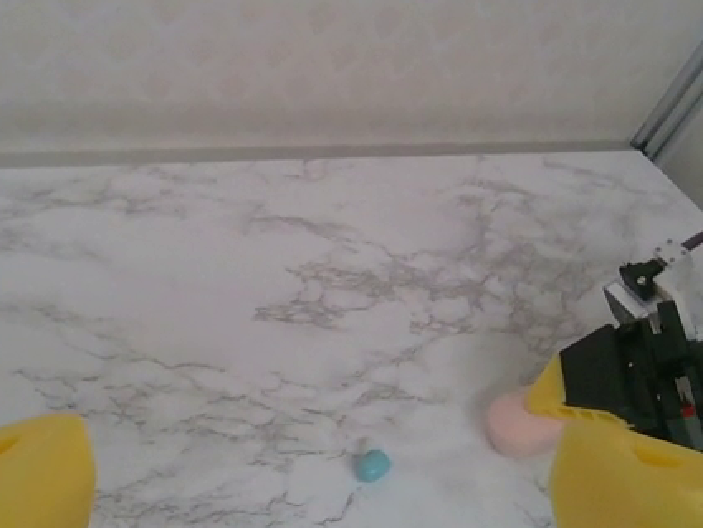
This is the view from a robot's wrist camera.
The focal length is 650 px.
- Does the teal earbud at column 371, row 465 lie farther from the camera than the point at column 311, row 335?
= nope
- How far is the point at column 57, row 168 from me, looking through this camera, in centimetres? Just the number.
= 49.2
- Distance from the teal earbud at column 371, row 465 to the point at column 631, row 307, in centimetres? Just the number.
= 20.4
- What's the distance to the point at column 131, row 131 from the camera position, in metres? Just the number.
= 0.546
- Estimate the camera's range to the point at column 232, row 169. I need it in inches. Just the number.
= 21.8
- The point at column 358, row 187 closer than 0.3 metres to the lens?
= nope
